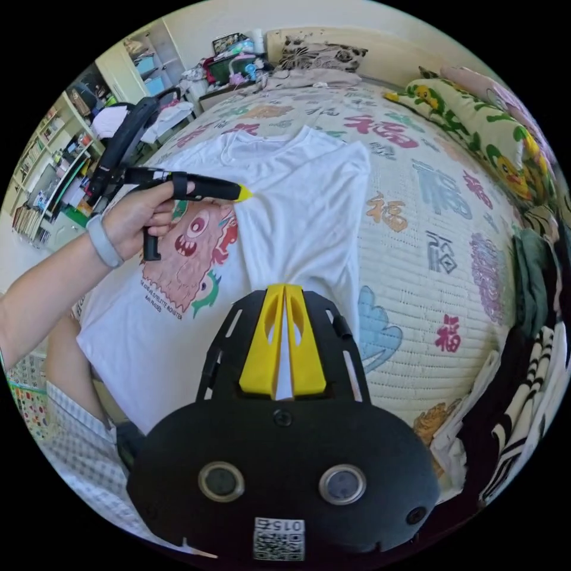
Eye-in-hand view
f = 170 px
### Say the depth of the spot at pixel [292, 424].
0.043 m.

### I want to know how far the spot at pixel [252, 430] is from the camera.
0.041 m.

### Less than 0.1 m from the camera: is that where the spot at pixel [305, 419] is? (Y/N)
Y.

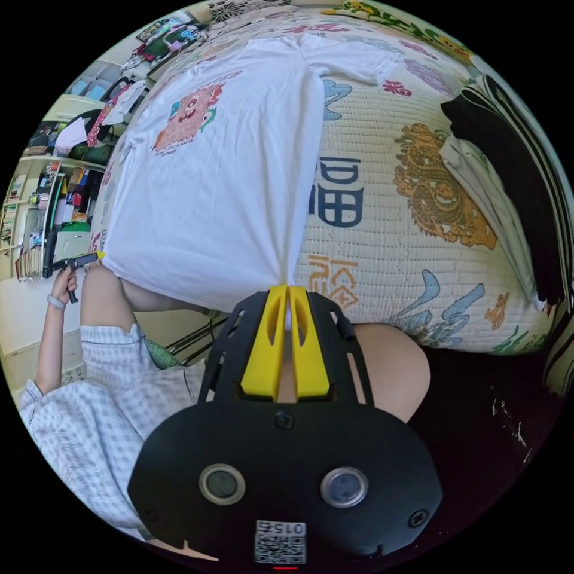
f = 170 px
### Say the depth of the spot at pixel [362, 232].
0.170 m.

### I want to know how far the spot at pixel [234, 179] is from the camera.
0.202 m.

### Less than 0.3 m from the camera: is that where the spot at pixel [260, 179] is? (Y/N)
Y.

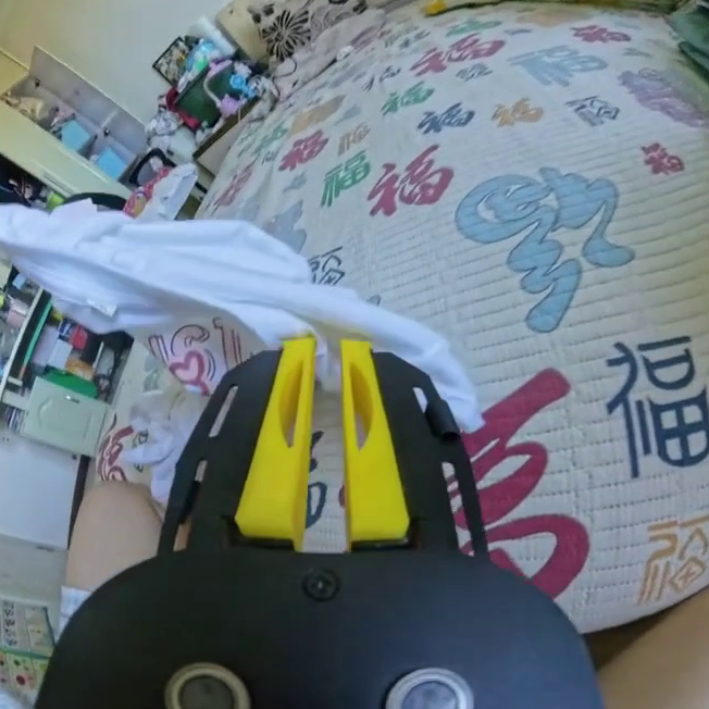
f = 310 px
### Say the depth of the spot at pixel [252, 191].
0.662 m.

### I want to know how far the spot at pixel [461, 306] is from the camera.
0.262 m.

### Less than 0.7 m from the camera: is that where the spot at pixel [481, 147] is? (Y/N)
Y.

